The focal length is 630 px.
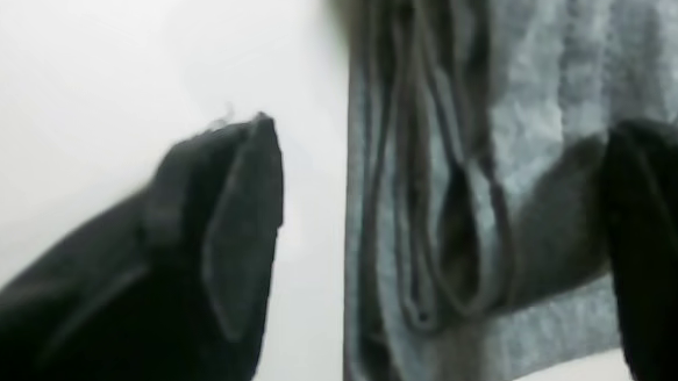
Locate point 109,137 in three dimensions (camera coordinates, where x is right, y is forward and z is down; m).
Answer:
(-0.038, 0.117, -0.009)

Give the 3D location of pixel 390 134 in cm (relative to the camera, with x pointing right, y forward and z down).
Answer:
(1.1, 13.1, -1.2)

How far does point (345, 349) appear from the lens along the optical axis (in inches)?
5.46

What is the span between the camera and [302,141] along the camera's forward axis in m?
0.130

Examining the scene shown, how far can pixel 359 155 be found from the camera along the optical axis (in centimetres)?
13.5

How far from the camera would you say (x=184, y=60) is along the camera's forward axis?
0.120 metres

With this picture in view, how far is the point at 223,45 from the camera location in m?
0.122

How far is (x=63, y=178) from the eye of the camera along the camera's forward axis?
11.5cm

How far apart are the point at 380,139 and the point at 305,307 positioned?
0.038 m

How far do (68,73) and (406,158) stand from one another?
6.1 centimetres

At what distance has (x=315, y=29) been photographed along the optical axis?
0.129 metres

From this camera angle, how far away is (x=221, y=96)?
0.123 metres

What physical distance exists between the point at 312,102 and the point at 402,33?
2.3cm

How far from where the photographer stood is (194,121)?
0.122 metres

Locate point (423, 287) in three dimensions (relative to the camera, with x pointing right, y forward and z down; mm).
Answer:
(18, 133, 21)

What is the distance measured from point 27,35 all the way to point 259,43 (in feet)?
0.121
